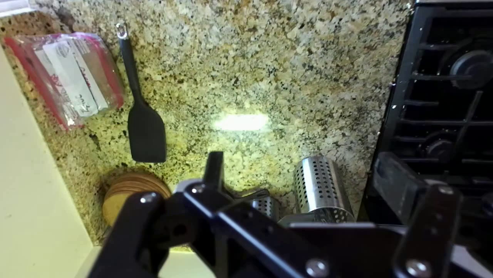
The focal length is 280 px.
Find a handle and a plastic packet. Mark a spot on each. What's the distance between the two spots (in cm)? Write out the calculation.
Handle: pixel (122, 34), depth ≈ 59.7 cm
Plastic packet: pixel (66, 60), depth ≈ 56.4 cm
Difference in the image plane ≈ 11.7 cm
Depth difference = 59.7 - 56.4 = 3.3 cm
Straight-line distance = √(difference in the image plane² + depth difference²) = √(11.7² + 3.3²) = 12.2 cm
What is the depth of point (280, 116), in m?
0.674
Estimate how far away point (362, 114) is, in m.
0.655
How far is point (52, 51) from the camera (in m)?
0.550
